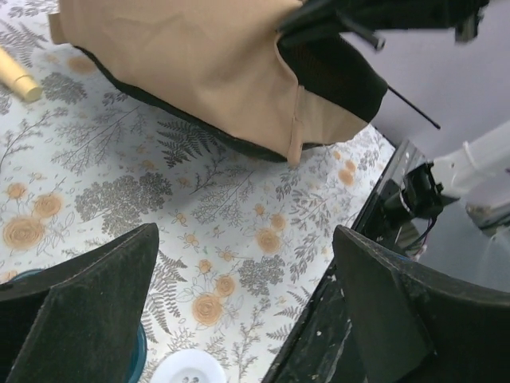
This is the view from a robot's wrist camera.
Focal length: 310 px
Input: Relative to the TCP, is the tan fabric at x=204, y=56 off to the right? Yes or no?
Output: No
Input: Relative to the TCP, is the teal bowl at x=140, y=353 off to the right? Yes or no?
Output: No
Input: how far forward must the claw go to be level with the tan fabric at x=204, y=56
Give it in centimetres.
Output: About 19.1 centimetres
